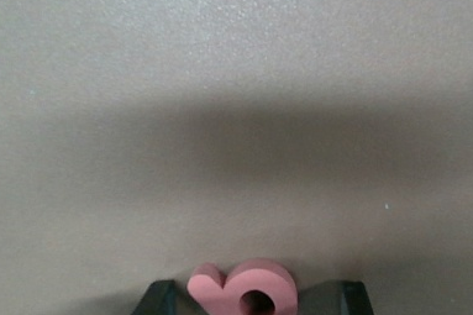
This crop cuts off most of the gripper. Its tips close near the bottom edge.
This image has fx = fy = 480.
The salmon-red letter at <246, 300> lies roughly 0.015m from the fingertips.
